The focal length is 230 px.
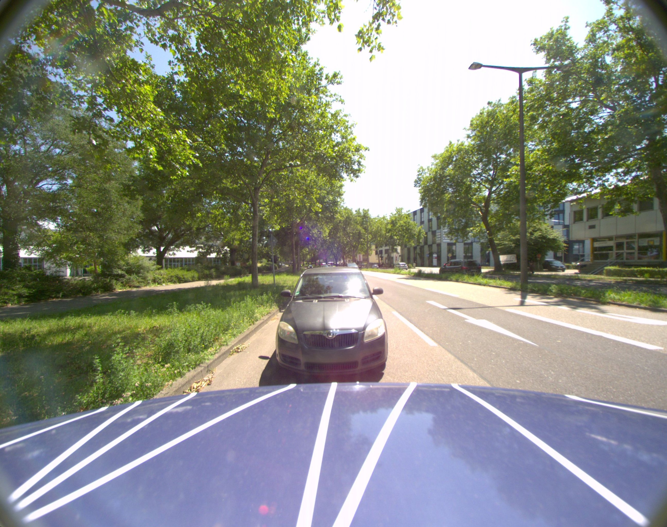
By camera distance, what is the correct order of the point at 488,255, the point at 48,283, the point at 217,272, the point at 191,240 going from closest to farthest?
1. the point at 48,283
2. the point at 217,272
3. the point at 191,240
4. the point at 488,255

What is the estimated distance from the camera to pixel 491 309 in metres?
7.94

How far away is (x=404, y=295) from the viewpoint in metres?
11.6

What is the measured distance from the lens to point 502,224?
30.8 metres

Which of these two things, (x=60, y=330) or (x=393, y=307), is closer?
(x=60, y=330)

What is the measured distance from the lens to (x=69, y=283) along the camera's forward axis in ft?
36.6

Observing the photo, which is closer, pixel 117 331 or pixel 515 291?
pixel 117 331

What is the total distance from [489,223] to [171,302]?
34.6 metres

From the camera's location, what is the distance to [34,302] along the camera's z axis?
9.33m

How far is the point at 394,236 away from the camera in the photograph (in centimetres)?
6087

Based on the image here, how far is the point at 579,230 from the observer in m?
27.5

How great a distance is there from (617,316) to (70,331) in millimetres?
14122

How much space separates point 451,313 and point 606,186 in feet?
59.5

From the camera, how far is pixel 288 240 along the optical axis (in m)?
46.8

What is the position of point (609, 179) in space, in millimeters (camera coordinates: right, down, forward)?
(18764, -5905, 16021)

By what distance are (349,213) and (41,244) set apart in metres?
43.3

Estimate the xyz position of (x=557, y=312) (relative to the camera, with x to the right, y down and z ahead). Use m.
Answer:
(6.92, 1.43, 7.28)

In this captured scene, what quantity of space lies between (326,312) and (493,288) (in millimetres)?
13061

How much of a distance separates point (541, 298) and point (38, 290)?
68.1 feet

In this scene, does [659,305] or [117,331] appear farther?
[659,305]

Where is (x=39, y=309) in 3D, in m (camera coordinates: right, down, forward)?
(-10.99, 1.62, 8.72)

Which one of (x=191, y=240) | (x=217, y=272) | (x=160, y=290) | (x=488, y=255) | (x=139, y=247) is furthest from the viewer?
(x=488, y=255)

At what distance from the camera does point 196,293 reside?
12.2 meters
